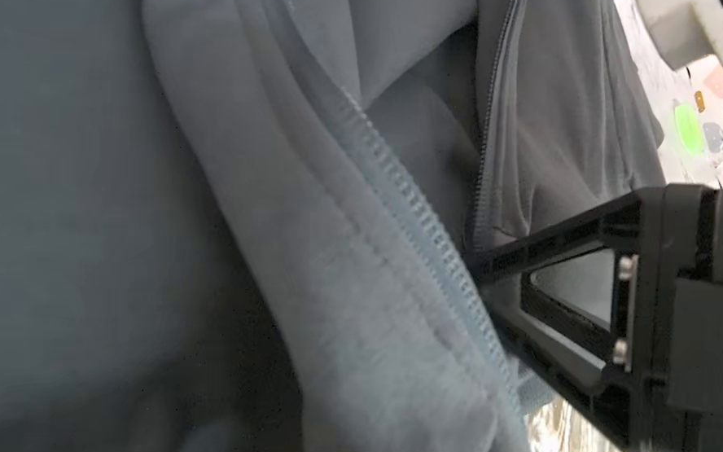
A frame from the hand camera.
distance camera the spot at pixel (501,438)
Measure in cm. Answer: It's roughly 8.4 centimetres from the lens.
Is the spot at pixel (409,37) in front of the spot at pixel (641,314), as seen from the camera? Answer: No.
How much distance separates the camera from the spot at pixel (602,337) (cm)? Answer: Depth: 18.1 centimetres.
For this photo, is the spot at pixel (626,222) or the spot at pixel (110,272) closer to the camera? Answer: Should be the spot at pixel (110,272).
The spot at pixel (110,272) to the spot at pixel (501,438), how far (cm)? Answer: 6.9 centimetres or so.
